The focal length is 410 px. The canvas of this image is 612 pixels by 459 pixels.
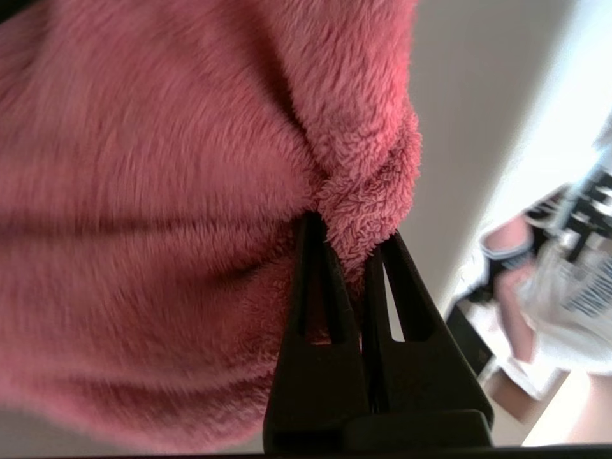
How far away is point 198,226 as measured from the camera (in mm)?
132

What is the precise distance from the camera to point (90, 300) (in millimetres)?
129

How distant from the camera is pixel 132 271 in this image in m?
0.131

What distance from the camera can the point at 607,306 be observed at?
1158 mm

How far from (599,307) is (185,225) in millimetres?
1387

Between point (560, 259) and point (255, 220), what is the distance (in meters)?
1.350

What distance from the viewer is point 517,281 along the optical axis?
1.217 meters

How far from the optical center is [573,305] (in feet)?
3.887

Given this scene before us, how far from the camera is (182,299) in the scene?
0.135 metres

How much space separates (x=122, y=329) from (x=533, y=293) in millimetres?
1333

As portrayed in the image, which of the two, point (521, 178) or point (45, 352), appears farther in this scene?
point (521, 178)

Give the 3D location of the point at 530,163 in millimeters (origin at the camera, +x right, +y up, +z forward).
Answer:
(177, 52, 318)

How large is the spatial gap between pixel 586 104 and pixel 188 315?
365mm

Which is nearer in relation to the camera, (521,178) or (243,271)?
(243,271)

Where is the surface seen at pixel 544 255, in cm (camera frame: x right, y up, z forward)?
(73.0, -7.9, 123.0)

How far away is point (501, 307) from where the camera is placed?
3.978 ft

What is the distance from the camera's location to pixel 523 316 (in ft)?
3.945

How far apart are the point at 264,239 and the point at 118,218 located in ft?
0.147

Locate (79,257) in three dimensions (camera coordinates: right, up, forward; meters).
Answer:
(-0.070, -0.009, 0.128)
